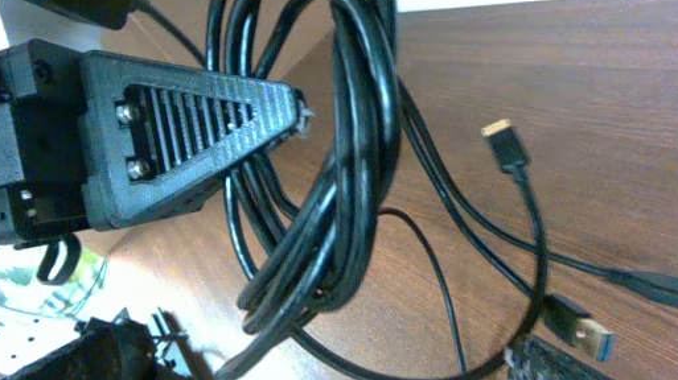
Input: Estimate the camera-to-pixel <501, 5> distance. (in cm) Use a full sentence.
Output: Seen from the camera, pixel <501, 5> lies at a depth of 75.3 cm.
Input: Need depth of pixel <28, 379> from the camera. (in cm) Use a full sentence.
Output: Relative to the camera, pixel <28, 379> sits at a depth of 6.4 cm.
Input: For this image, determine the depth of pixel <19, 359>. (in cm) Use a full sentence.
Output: The range from the camera to pixel <19, 359> is 37.2 cm.
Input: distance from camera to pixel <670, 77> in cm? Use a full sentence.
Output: The estimated depth of pixel <670, 77> from the camera is 47.4 cm.
